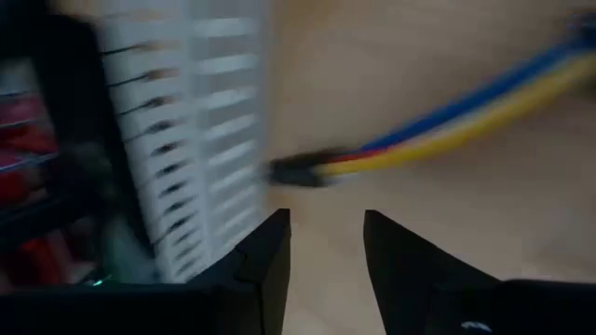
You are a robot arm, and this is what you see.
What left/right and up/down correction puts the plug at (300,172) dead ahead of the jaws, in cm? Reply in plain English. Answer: Jog 1.0 cm to the left and 0.7 cm up.
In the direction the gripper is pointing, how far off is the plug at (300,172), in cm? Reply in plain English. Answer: The plug at (300,172) is 2.9 cm ahead.
